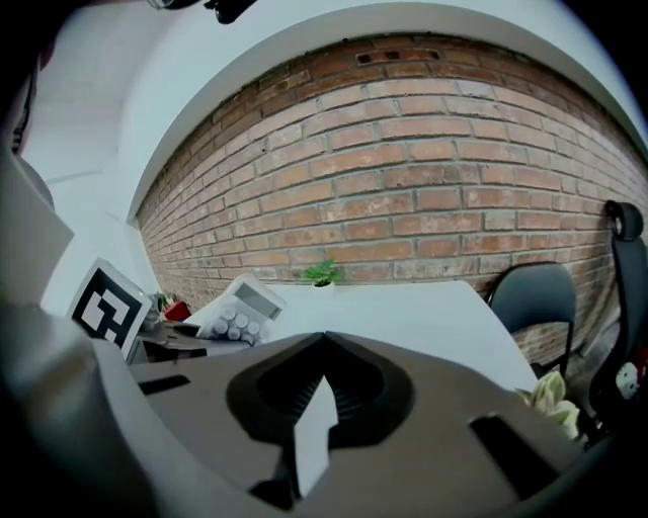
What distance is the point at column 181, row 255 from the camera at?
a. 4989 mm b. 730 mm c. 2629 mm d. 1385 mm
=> b
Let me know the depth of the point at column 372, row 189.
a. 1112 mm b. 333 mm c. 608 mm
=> b
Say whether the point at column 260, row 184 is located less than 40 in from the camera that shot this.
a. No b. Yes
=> b
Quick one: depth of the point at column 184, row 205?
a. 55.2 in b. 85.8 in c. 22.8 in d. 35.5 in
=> c
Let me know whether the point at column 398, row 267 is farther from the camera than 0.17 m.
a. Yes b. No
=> a
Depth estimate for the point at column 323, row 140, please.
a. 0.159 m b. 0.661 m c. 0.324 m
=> c
